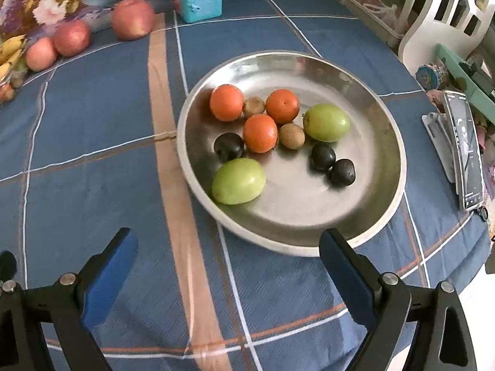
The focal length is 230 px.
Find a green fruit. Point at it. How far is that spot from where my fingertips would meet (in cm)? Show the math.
Where the fingertips would meet: at (228, 229), depth ≈ 12.9 cm
Green fruit: at (239, 181), depth ≈ 18.2 cm
Ahead = object depth − fingertip depth = 18.2 − 12.9 = 5.3 cm
Right of the fingertips ≈ 0.9 cm
Down from the fingertips ≈ -2.4 cm
Distance = √(ahead² + right² + down²) = √(5.3² + 0.9² + (-2.4)²) = 5.9 cm
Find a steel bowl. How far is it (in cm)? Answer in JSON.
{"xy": [298, 203], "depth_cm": 20.7}
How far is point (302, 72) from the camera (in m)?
0.266
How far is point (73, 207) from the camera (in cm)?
20.8
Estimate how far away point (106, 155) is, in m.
0.235
